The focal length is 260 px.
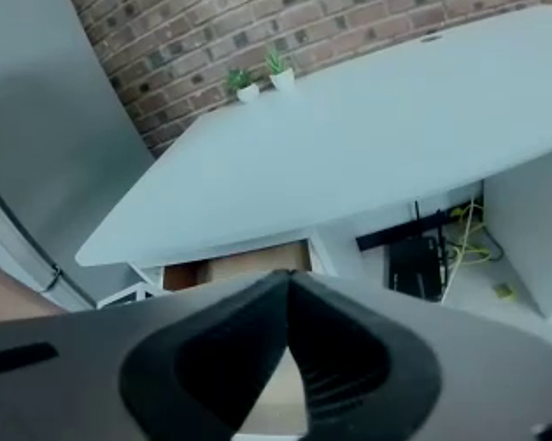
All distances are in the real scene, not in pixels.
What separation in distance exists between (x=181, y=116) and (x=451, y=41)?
2.688 feet

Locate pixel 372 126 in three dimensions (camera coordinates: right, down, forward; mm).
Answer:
(128, -120, 322)

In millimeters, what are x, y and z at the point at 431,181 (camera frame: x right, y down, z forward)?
(138, -30, 213)

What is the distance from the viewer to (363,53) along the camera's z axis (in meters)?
0.630

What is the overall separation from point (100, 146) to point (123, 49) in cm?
33.3

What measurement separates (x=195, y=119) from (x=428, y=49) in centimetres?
71.4

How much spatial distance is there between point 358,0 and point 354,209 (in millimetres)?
663

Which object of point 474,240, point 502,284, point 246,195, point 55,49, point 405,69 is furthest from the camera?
point 474,240

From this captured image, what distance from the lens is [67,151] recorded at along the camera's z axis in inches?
20.57

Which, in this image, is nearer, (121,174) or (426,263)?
(121,174)

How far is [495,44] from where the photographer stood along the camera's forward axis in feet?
1.167

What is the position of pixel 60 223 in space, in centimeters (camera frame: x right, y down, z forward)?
(-45.3, 2.9, 49.1)

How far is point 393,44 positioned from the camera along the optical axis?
0.605 metres

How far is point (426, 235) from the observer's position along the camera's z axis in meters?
0.958

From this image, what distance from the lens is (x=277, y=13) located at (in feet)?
1.882

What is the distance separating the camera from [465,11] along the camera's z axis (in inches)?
19.96

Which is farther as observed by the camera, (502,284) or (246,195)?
(502,284)

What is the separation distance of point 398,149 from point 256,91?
20.20 inches

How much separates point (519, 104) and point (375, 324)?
0.333m

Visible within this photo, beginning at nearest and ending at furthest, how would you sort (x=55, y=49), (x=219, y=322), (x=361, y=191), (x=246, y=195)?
(x=219, y=322) → (x=361, y=191) → (x=246, y=195) → (x=55, y=49)

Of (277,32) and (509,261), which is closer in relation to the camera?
(277,32)

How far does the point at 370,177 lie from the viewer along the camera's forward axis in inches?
9.87

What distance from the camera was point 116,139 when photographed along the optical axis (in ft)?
2.250
